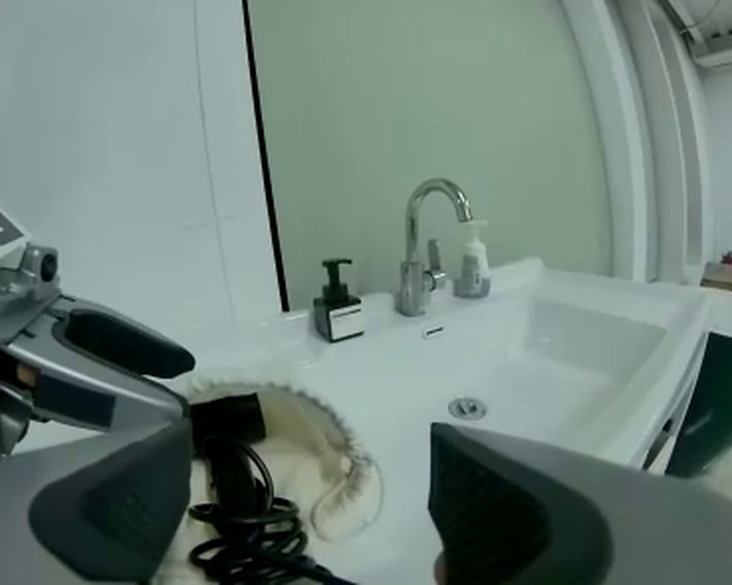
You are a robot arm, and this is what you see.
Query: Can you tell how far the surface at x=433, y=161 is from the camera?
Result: 83.6 cm
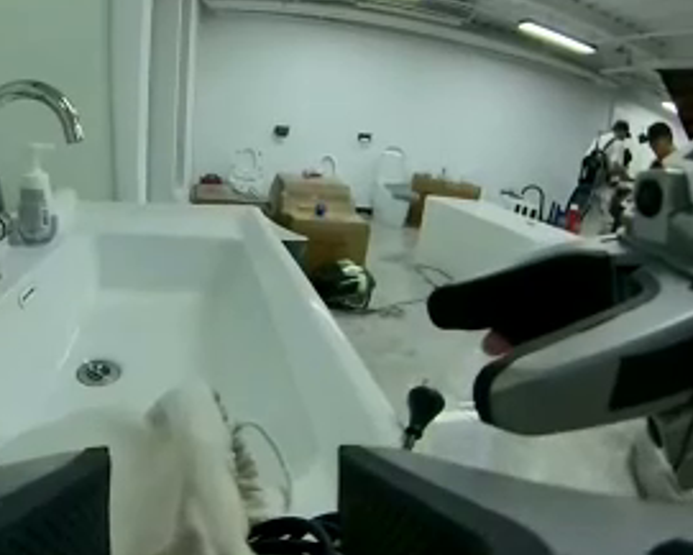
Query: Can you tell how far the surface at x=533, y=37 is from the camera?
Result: 475.3 cm
